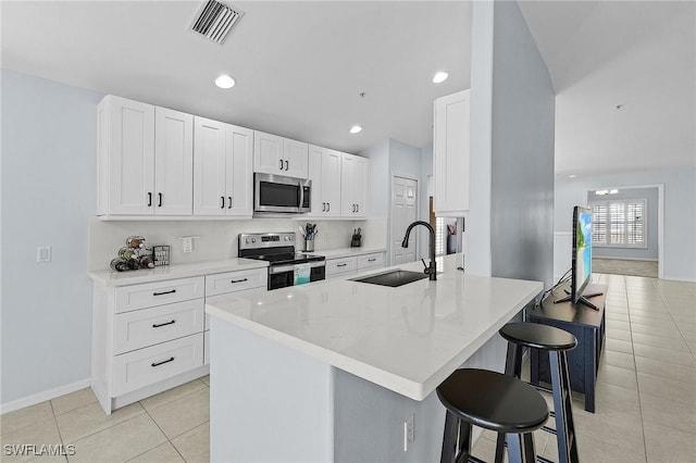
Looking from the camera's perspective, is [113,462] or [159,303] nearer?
[113,462]

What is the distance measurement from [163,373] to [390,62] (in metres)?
3.28

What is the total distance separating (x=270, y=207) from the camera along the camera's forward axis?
3.51 m

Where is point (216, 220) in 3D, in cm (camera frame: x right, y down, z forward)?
(-129, -11, 324)

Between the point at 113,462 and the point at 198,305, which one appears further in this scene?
the point at 198,305

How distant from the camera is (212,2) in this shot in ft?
6.75

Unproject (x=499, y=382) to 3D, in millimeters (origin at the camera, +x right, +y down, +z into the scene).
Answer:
(521, 517, 1126)

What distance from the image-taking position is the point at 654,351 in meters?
3.13

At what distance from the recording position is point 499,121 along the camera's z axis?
2154 millimetres

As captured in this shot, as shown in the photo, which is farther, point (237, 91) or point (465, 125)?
point (237, 91)

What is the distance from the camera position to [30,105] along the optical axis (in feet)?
7.61

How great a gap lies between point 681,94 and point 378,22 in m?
3.61

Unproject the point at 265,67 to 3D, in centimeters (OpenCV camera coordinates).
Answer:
(-70, -140, 281)

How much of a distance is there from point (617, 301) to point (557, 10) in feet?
15.5

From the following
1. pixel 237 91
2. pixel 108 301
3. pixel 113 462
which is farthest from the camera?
pixel 237 91

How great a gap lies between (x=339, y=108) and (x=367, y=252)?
1.92 metres

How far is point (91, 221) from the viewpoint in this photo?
8.48 ft

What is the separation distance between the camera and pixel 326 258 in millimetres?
3916

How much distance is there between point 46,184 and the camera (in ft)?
7.80

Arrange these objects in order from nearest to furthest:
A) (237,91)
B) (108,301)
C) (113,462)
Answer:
(113,462) → (108,301) → (237,91)

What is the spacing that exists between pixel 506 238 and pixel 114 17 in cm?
293

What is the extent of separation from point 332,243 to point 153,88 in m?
2.84

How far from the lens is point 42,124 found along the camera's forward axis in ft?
7.77
